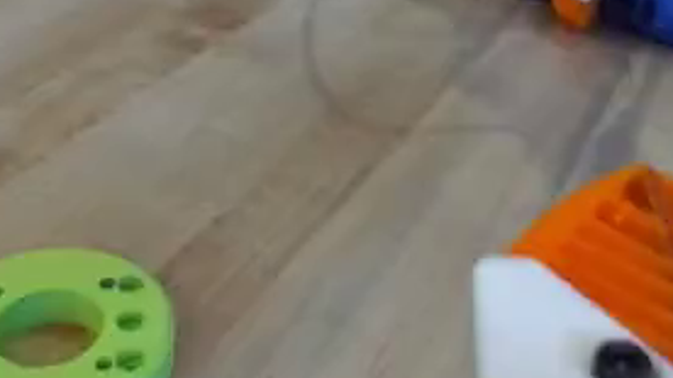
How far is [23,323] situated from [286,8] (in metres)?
0.298

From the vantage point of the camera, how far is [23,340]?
34.6 cm

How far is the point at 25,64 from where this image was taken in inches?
19.66

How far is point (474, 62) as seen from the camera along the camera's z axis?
54.6cm

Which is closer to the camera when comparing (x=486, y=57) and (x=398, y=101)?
(x=398, y=101)

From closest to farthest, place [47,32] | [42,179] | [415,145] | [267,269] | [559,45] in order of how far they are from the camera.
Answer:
[267,269]
[42,179]
[415,145]
[47,32]
[559,45]

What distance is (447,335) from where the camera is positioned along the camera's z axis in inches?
14.57

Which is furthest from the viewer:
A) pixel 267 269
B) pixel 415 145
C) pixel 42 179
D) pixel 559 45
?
pixel 559 45

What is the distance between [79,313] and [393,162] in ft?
0.590

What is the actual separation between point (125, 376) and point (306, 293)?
0.091 meters

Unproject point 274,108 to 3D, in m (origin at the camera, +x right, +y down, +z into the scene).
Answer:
(-0.033, -0.044, 0.488)

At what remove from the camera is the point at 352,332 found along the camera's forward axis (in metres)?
0.368

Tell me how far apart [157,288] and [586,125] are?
275mm

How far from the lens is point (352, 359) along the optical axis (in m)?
0.357

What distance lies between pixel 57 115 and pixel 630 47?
0.365 m

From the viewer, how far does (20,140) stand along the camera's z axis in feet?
1.469

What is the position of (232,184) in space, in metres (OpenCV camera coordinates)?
(-0.049, -0.003, 0.435)

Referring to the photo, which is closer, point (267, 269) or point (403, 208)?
point (267, 269)

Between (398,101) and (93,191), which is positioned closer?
(93,191)

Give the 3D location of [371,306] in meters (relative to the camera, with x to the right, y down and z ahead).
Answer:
(0.016, 0.050, 0.381)

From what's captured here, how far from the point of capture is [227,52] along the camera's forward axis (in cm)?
52.9

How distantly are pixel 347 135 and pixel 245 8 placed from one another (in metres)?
0.146

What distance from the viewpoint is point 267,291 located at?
1.255 ft
